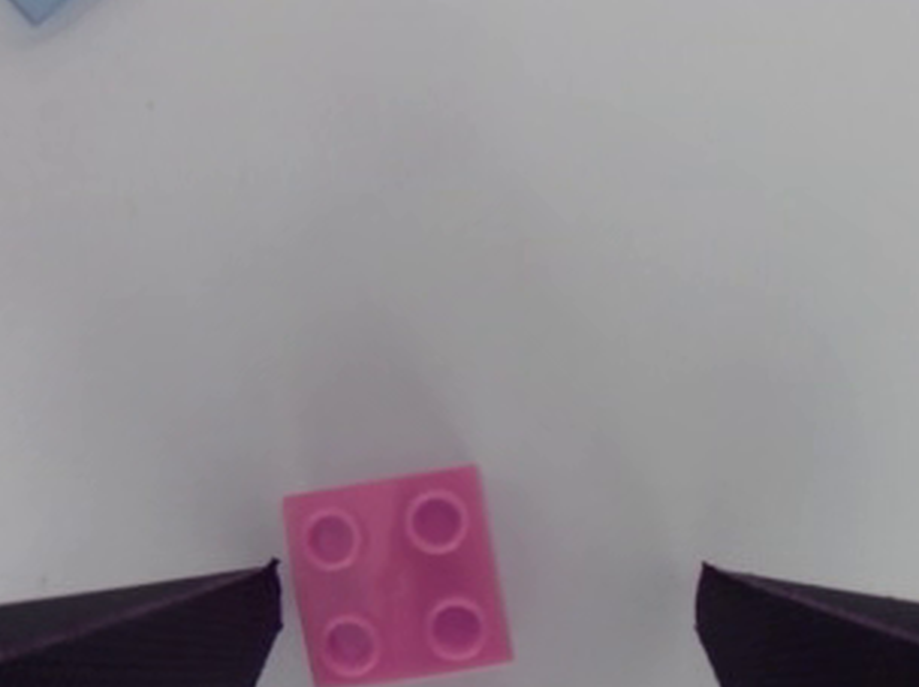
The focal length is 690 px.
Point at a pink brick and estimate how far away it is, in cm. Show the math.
Location: (408, 580)
Edges: (377, 479), (412, 675)
Size in pixels = √((412 - 377)² + (675 - 479)²) = 199 px
Actual size ≈ 3.1 cm
Distance = focal length × actual size / size in pixels = 690 × 3.1 / 199 = 10.7 cm
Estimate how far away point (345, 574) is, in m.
0.101
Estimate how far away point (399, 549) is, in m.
0.102
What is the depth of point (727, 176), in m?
0.137
